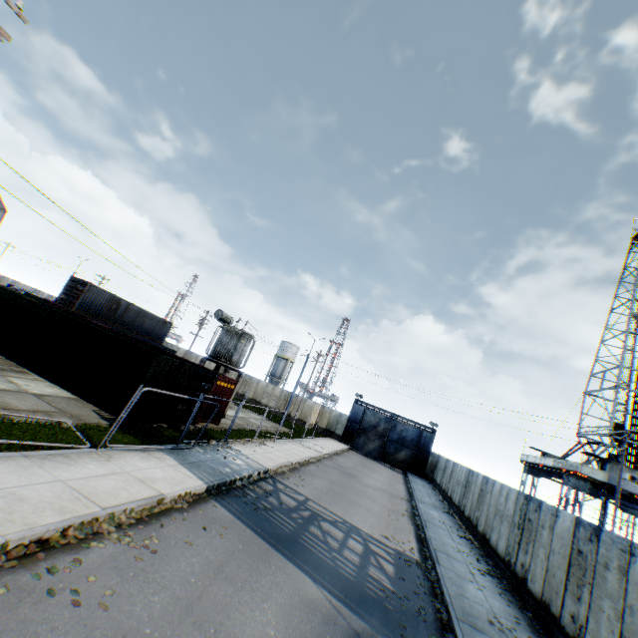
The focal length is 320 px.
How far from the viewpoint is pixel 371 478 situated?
2553cm

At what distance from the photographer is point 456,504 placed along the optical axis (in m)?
23.9

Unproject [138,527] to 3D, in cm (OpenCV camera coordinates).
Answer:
(-390, 450, 687)

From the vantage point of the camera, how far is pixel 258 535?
8.67 m

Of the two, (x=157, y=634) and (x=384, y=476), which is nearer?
(x=157, y=634)

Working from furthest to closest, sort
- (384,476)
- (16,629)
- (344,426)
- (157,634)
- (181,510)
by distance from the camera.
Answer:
1. (344,426)
2. (384,476)
3. (181,510)
4. (157,634)
5. (16,629)

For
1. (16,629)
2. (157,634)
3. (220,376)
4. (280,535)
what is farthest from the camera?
(220,376)

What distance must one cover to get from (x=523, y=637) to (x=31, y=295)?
41328mm

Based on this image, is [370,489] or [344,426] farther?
[344,426]

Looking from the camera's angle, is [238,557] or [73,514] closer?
[73,514]

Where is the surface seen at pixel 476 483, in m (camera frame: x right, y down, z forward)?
(10.15, 10.67, 20.62)

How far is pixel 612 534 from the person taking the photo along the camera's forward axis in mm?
7984

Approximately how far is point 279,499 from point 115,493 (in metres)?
6.33

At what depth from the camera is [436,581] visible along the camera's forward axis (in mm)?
10367

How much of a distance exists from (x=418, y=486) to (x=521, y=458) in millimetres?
16283

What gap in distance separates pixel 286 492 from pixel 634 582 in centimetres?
1046

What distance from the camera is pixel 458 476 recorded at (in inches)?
1030

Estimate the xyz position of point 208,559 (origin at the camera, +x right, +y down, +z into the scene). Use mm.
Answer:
(-2338, 5109, 6770)

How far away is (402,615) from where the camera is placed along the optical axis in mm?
7645

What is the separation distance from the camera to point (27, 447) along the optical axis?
8.00 meters

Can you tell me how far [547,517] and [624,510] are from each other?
34.1 meters

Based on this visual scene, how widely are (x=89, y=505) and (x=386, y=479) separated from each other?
25.7 m

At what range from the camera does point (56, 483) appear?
22.6 ft
